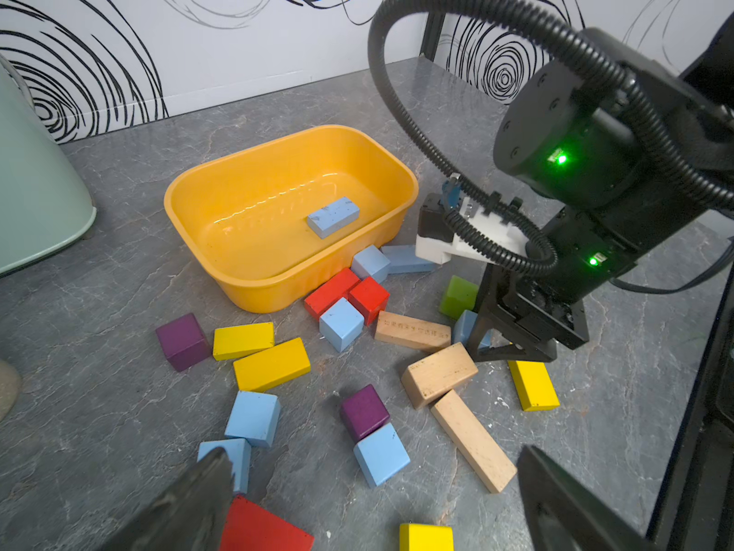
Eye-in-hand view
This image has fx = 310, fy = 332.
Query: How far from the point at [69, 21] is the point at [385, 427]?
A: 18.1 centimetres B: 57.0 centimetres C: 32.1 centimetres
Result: B
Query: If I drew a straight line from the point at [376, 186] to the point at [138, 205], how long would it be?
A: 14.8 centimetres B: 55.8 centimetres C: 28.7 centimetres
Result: C
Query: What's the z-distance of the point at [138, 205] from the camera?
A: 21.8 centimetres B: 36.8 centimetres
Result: B
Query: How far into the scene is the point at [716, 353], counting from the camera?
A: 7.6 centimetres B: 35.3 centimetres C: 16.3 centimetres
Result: B
